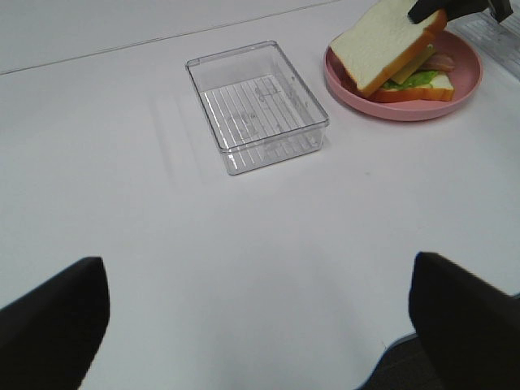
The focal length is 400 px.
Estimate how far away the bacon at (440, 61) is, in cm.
55.7
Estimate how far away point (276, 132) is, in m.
0.520
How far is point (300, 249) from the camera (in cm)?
40.5
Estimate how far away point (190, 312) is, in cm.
36.9
